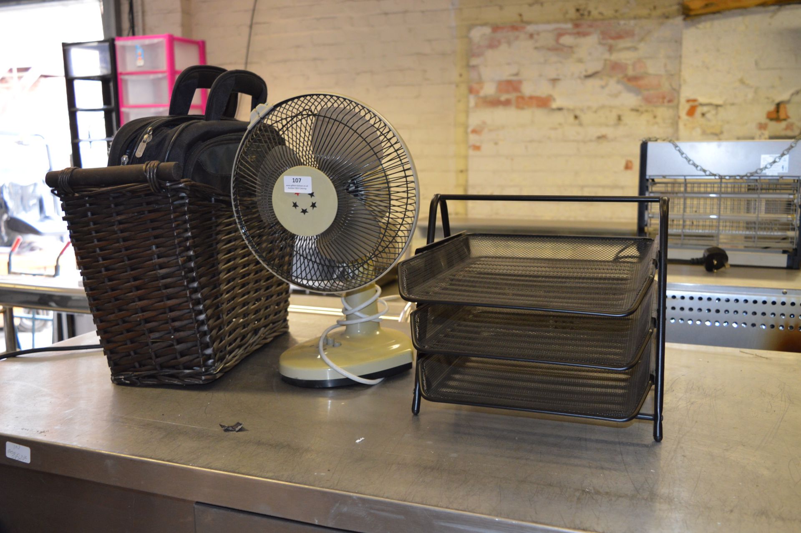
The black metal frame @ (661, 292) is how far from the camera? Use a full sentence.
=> Measured from the camera, the black metal frame @ (661, 292) is 35.7 inches away.
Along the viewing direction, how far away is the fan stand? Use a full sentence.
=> The fan stand has a depth from the camera of 43.2 inches.
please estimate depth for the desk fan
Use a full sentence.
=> The distance from the camera to the desk fan comes out to 40.8 inches.
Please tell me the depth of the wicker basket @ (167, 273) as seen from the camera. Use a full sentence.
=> Seen from the camera, the wicker basket @ (167, 273) lies at a depth of 40.4 inches.
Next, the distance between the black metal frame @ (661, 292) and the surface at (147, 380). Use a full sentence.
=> The Euclidean distance from the black metal frame @ (661, 292) to the surface at (147, 380) measures 25.6 inches.
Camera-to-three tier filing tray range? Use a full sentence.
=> Looking through the camera, the three tier filing tray is about 41.7 inches away.
